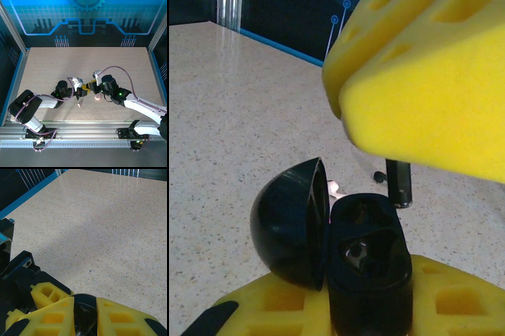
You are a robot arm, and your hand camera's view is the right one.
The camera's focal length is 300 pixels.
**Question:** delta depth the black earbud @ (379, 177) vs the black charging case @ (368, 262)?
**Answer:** Roughly 296 millimeters.

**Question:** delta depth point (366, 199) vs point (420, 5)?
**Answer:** Roughly 27 millimeters.

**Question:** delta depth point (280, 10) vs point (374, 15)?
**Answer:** Roughly 618 millimeters.

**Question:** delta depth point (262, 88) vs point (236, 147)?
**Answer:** Roughly 136 millimeters.

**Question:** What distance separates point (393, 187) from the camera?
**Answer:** Maybe 91 millimeters.

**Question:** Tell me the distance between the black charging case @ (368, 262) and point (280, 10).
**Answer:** Approximately 739 millimeters.

